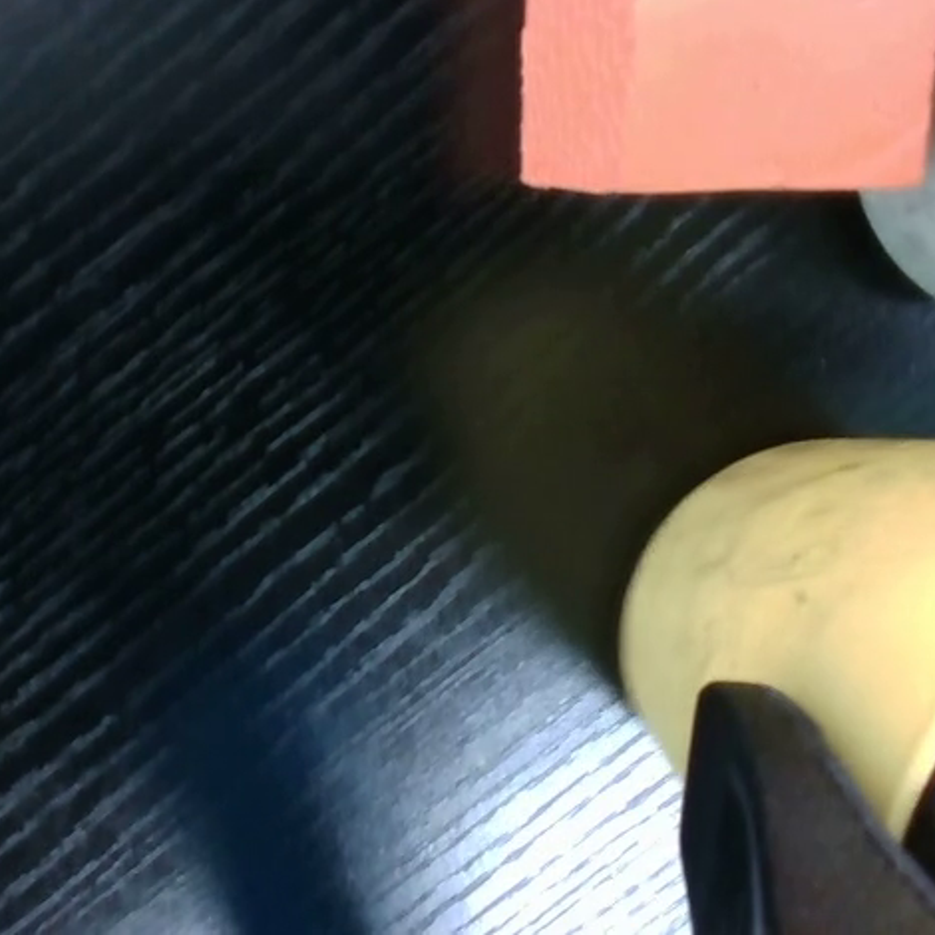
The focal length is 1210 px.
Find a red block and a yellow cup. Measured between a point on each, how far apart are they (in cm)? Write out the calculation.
Red block: at (725, 78), depth ~ 12.9 cm
Yellow cup: at (784, 577), depth ~ 13.0 cm
Offset in the image plane ~ 5.3 cm
Depth offset = 13.0 - 12.9 = 0.1 cm
Straight-line distance = sqrt(offset in the image plane**2 + depth offset**2) = sqrt(5.3**2 + 0.1**2) = 5.3 cm
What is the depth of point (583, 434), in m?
0.178
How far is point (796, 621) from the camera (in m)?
0.123
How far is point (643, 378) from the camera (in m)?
0.177
